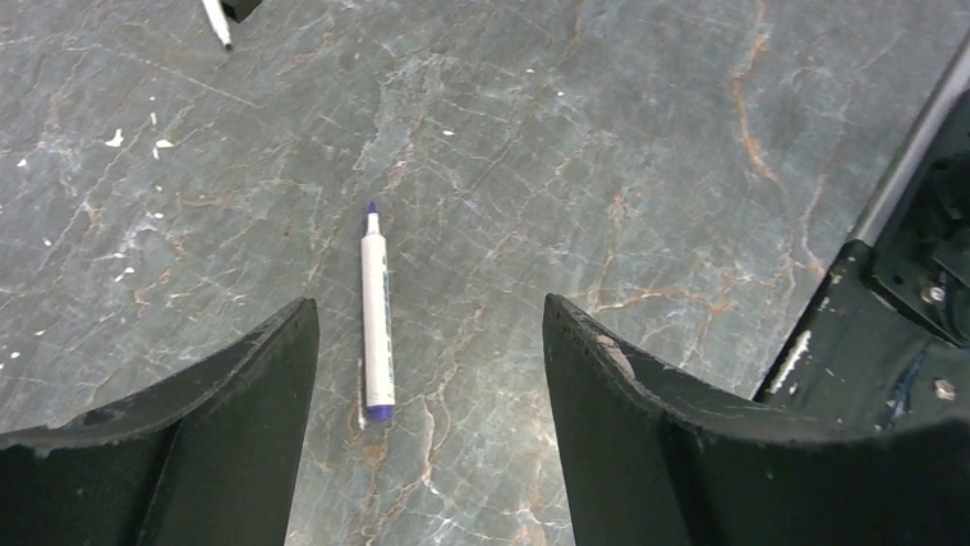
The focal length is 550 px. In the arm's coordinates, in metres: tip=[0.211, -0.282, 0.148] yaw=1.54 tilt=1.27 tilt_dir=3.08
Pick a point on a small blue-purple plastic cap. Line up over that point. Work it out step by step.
Small blue-purple plastic cap: pixel (381, 412)
Going straight down, the gripper lands at: (400, 381)
Offset right in the picture ≈ -0.009 m
Offset up in the picture ≈ -0.015 m
Picture right, in the arm's axes = (cos(yaw), sin(yaw)) = (cos(1.54), sin(1.54)) = (0.031, 1.000)
Picture up, in the arm's axes = (-sin(yaw), cos(yaw)) = (-1.000, 0.031)
Move = offset right × picture right + offset up × picture up = -0.009 × (0.031, 1.000) + (-0.015) × (-1.000, 0.031) = (0.015, -0.009) m
Target = tip + move = (0.211, -0.282) + (0.015, -0.009) = (0.226, -0.291) m
Length of the move = √(0.015² + (-0.009)²) = 0.017 m
Lined up before moving (within 0.02 m)? 0.017 < 0.02, so yes
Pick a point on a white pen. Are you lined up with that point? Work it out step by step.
White pen: pixel (373, 244)
Going straight down, the gripper lands at: (400, 381)
Offset right in the picture ≈ -0.015 m
Offset up in the picture ≈ 0.068 m
Picture right, in the arm's axes = (cos(yaw), sin(yaw)) = (cos(1.54), sin(1.54)) = (0.031, 1.000)
Picture up, in the arm's axes = (-sin(yaw), cos(yaw)) = (-1.000, 0.031)
Move = offset right × picture right + offset up × picture up = -0.015 × (0.031, 1.000) + 0.068 × (-1.000, 0.031) = (-0.068, -0.013) m
Target = tip + move = (0.211, -0.282) + (-0.068, -0.013) = (0.143, -0.295) m
Length of the move = √((-0.068)² + (-0.013)²) = 0.069 m
Lined up (within 0.02 m)? 0.069 ≥ 0.02, so no
